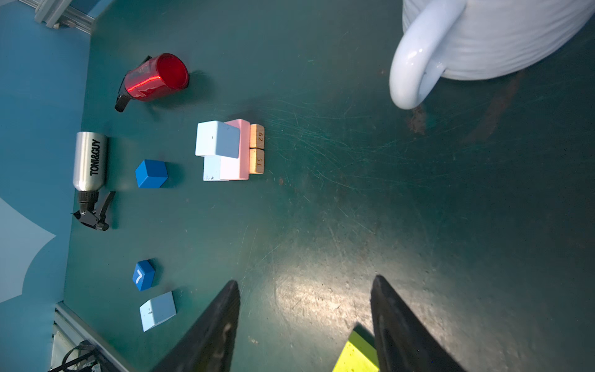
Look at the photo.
Interpolating halfway from the light-blue cube at 217,138 toward the yellow-green block at 357,354, is the new point to the right or left of where you started?
a) right b) left
-> a
Going from the bottom of the image toward the top, which do you get to later: the light-blue cube at 217,138 or the yellow-green block at 357,354?
a) the light-blue cube b) the yellow-green block
-> a
Suppose a laser rangefinder on the camera measures both. Which reflection returns later, the yellow-green block at 357,354 or the red bottle at 154,77?
a) the red bottle b) the yellow-green block
-> a
If this photo were flipped left to right, would the yellow-green block at 357,354 appear to the left or right of the light-blue cube at 217,138?
a) right b) left
-> b
If the gripper's shell got scuffed by the red bottle at 154,77, which side, left or right in the camera's view, would the scuff most likely be on?
a) left b) right
-> a
Pulled directly away from the camera, would the red bottle at 154,77 lead the way ahead of the yellow-green block at 357,354?
a) no b) yes
-> b
